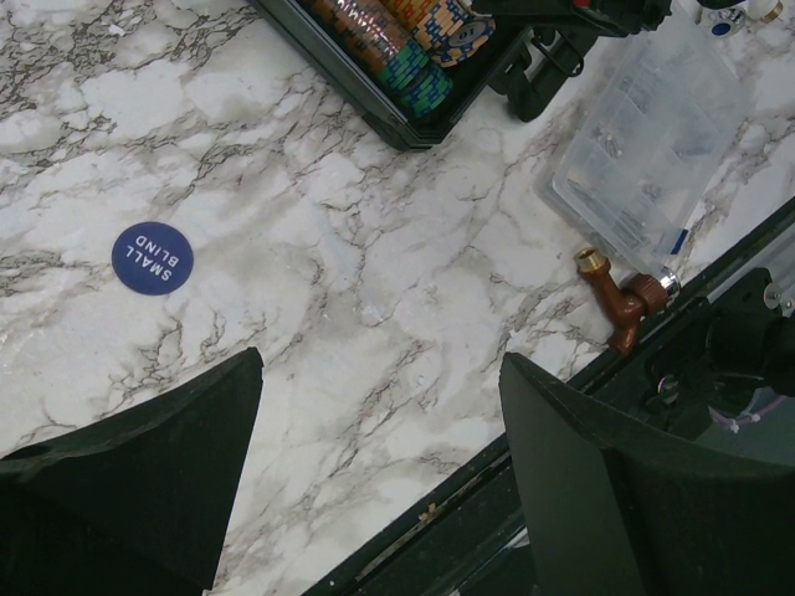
Question: What forward distance along the tool axis separates the fingertips from the poker chip near (x=467, y=40), in centimeters? Write numbers in words.
Answer: Twenty-eight centimetres.

Question: From fingertips to the brown pipe fitting, what's the distance, in centimeters? Write numbers in words.
Answer: Thirty-seven centimetres.

Question: From the camera, how far is the blue disc near (x=153, y=255), in centimeters? Write numbers in words.
Answer: Thirty-one centimetres.

Question: The blue disc near (x=153, y=255), left of the hand or right of it?
Answer: Left.

